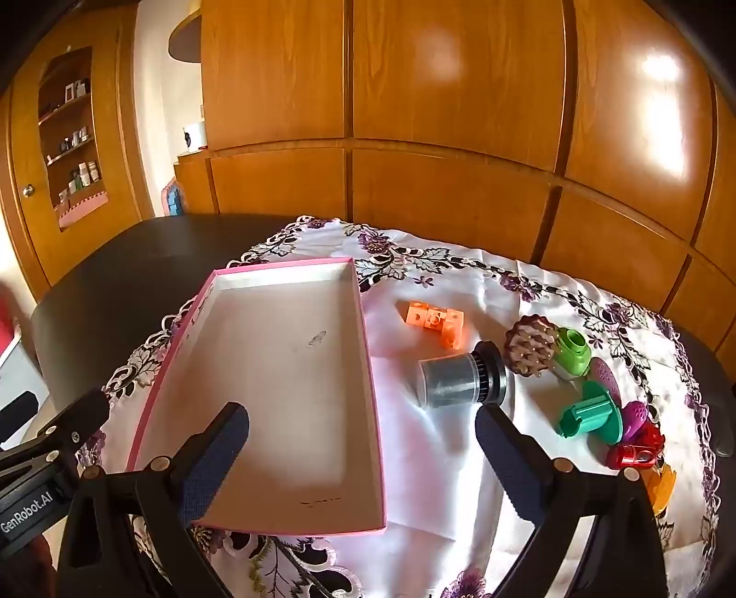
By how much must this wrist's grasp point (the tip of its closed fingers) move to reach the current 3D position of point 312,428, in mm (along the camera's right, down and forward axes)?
(-40, 46, 77)

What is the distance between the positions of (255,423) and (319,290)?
0.181m

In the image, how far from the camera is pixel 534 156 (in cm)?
34.4

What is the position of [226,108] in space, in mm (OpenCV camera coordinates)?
(-303, -475, 443)

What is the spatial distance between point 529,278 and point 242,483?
449 mm

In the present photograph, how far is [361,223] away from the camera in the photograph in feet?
1.791

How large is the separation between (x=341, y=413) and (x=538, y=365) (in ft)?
0.638

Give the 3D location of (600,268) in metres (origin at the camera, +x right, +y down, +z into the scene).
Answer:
(0.469, -0.104, 0.401)

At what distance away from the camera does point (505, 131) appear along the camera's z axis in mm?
338

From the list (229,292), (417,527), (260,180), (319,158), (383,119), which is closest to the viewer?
(417,527)

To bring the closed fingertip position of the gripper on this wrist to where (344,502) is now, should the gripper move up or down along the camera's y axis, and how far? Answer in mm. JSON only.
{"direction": "down", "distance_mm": 84}

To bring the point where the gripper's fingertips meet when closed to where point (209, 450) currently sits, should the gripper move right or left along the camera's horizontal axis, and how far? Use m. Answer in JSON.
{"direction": "left", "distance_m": 0.050}

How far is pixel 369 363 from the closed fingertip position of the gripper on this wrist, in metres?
0.087

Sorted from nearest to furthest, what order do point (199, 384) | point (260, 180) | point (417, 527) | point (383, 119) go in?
point (417, 527) → point (199, 384) → point (383, 119) → point (260, 180)

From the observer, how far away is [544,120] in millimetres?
296

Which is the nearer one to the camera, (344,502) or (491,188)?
(344,502)

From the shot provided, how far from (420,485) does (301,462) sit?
0.087 meters

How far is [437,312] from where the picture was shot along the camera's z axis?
0.937ft

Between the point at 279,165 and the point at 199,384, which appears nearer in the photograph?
the point at 199,384

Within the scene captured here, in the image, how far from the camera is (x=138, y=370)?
0.794 ft

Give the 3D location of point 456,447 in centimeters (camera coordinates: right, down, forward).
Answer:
(7.3, 9.7, 19.4)

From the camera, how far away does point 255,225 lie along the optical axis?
53.2 centimetres

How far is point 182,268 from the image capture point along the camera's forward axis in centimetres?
41.4

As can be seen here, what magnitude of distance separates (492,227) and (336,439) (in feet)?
1.465

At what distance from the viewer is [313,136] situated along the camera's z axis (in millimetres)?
454

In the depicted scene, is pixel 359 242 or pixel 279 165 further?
pixel 279 165

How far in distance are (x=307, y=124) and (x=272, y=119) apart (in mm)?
83
